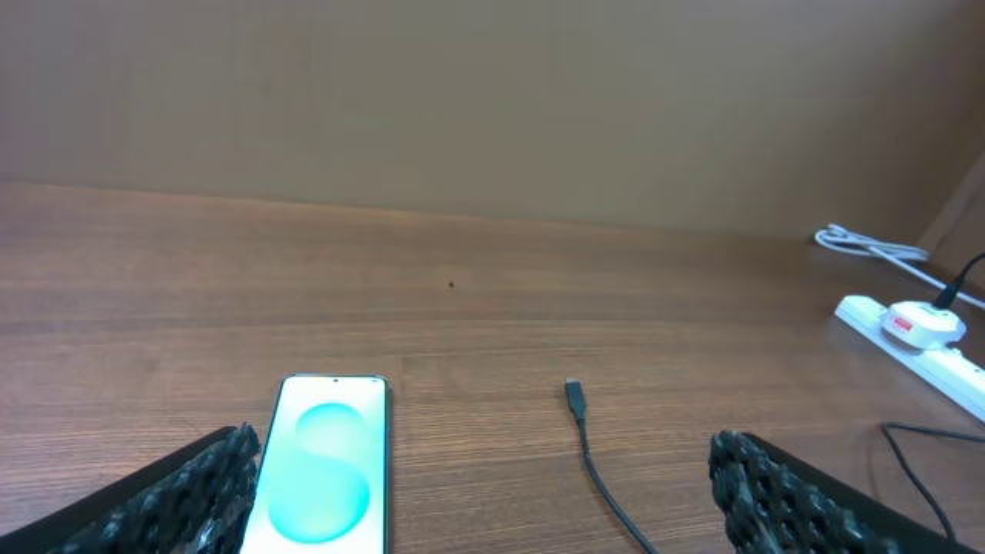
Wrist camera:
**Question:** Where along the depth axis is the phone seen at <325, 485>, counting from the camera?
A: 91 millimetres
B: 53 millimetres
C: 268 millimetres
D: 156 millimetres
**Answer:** C

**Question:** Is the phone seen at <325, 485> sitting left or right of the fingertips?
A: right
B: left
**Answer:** B

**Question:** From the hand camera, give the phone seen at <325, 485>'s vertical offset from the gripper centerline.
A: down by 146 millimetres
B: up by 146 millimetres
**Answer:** A

